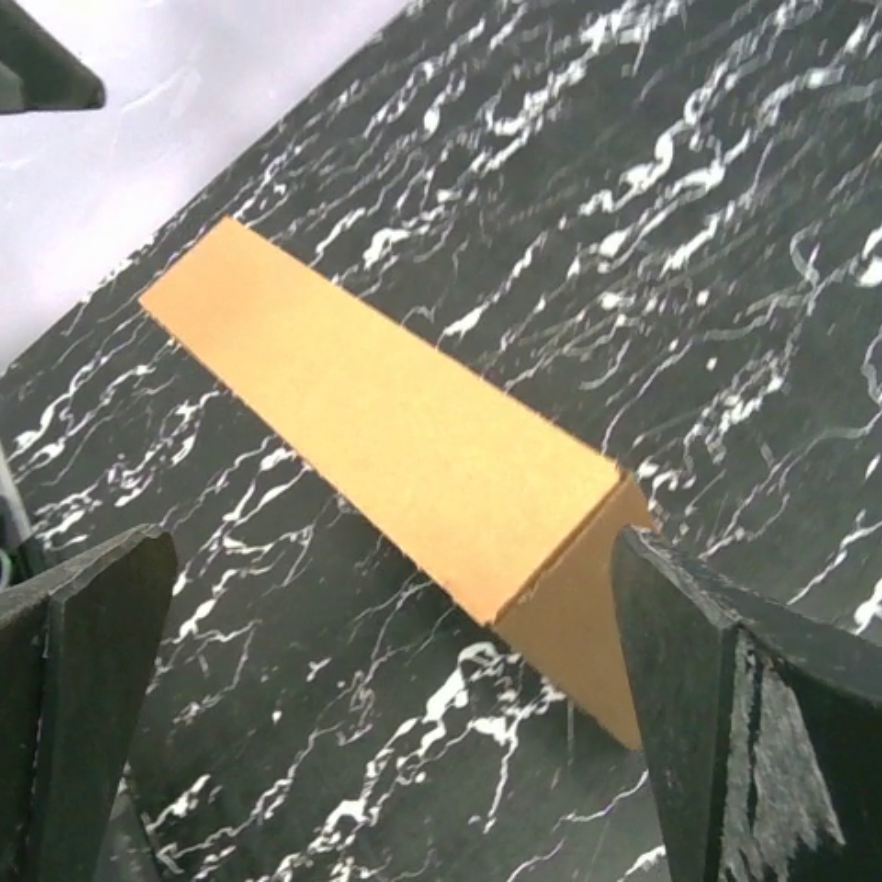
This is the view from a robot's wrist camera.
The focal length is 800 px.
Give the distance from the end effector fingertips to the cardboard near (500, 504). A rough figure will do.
approximately 10 cm
